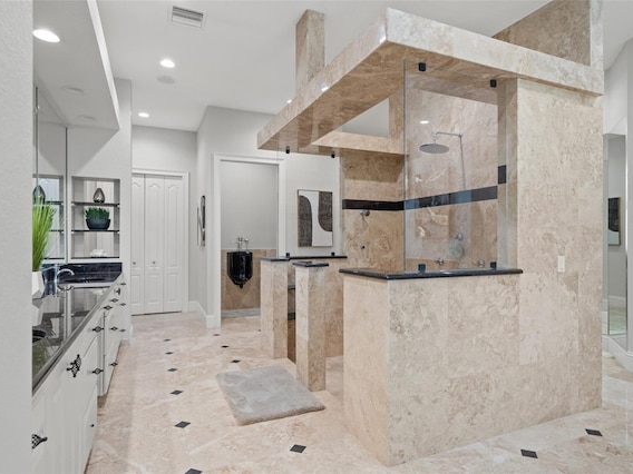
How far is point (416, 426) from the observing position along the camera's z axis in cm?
218

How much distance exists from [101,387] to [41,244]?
45.0 inches

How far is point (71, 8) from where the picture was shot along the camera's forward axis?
2306mm

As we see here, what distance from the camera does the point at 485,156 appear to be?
8.94 ft

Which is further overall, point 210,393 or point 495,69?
point 210,393

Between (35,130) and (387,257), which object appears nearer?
(35,130)

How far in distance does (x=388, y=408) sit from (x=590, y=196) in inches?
82.5

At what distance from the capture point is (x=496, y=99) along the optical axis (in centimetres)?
262

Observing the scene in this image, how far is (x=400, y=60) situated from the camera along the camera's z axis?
232cm

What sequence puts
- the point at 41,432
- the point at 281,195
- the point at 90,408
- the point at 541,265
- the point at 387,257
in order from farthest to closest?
the point at 281,195 → the point at 387,257 → the point at 541,265 → the point at 90,408 → the point at 41,432

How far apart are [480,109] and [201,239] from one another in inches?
175

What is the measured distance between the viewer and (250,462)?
86.4 inches

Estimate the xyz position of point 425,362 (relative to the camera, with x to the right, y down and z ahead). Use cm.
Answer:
(61, 71, 220)

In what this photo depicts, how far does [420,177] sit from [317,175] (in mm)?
1817

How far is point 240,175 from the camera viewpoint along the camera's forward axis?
23.3 feet

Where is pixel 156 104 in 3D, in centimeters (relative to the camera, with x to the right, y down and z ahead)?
(-218, -181, 538)

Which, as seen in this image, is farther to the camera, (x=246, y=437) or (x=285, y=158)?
(x=285, y=158)

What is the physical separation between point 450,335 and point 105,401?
2.58 m

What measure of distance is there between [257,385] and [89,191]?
3086mm

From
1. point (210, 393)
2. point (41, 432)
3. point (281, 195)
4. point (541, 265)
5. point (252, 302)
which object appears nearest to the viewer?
point (41, 432)

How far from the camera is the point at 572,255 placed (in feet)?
8.87

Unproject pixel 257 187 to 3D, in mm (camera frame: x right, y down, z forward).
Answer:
(-1072, -913, 7222)

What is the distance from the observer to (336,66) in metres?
2.68
